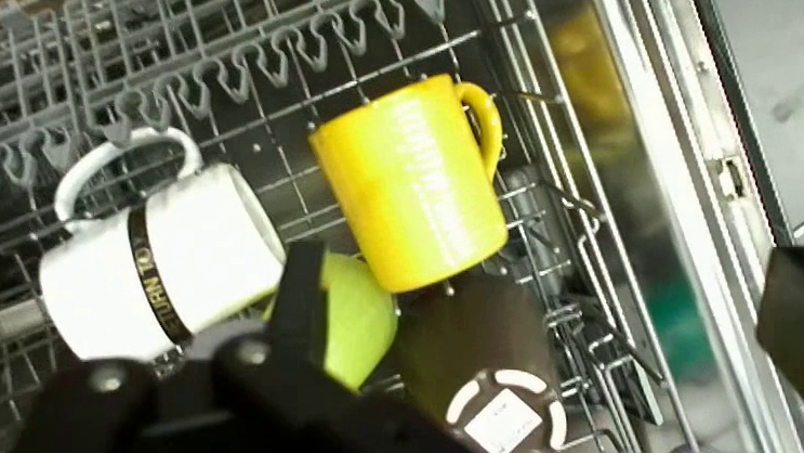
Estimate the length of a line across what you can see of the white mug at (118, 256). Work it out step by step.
True size ≈ 12.2 cm
Endpoints: (45, 299), (247, 183)
Apparent size = √((247 - 45)² + (299 - 183)²) = 233 px
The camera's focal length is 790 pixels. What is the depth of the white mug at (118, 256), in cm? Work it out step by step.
Distance = focal length × true size / apparent size = 790 × 12.2 / 233 = 41.4 cm
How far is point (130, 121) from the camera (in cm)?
37.2
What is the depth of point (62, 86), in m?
0.40
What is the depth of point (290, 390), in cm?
10.5
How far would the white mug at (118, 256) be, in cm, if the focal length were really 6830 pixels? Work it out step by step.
Distance = focal length × true size / apparent size = 6830 × 12.2 / 233 = 357.6 cm
